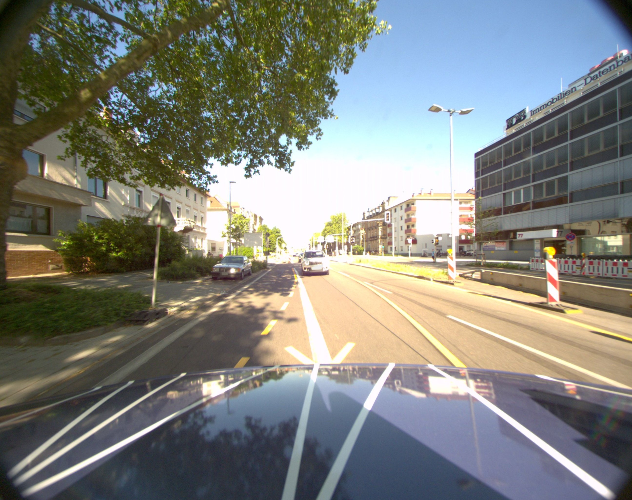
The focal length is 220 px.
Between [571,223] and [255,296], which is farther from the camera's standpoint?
[571,223]

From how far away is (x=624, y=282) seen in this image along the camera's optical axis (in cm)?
1214

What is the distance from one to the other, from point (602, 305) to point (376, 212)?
254 feet

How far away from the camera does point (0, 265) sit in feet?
15.6

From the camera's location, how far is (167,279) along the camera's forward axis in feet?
39.8

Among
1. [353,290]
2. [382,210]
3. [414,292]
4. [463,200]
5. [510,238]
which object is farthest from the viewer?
[382,210]

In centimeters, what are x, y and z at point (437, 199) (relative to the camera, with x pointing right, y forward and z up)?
(2967, 5489, 1298)

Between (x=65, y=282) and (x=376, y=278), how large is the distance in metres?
16.1

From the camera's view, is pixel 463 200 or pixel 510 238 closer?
pixel 510 238

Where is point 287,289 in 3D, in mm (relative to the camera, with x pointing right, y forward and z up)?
(-1322, 9925, -1673)

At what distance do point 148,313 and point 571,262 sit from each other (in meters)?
22.3

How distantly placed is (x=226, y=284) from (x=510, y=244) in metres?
36.4

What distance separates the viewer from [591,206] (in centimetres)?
2157

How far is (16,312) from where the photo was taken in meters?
4.49

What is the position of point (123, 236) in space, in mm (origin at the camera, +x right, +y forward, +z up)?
(-12105, 13902, 989)

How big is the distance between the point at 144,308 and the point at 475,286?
11.8 metres

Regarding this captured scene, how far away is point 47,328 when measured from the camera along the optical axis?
3758mm

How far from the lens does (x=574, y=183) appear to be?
22821 mm

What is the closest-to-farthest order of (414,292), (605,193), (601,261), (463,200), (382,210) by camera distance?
(414,292) < (601,261) < (605,193) < (463,200) < (382,210)

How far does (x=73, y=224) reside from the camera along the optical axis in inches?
576

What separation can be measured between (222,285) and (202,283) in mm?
1319

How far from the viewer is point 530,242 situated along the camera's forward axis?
2812cm

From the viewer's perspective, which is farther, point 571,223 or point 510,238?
point 510,238
